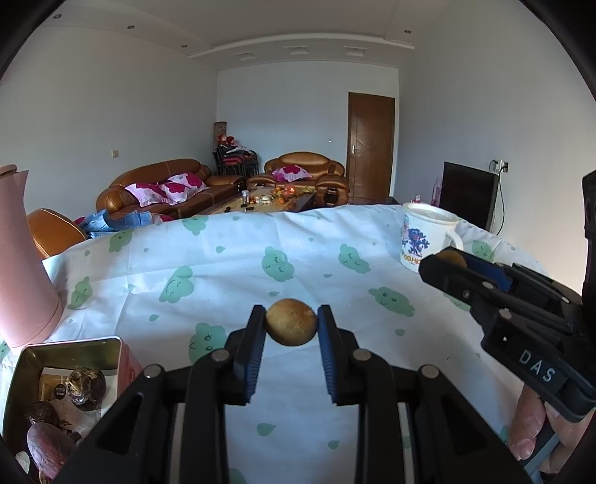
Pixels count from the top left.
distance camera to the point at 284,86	3.426 m
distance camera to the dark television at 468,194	1.215 m
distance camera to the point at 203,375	0.065 m
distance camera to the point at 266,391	0.159 m
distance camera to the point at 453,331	0.204 m
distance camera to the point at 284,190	2.104 m
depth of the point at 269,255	0.343 m
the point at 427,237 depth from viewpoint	0.293 m
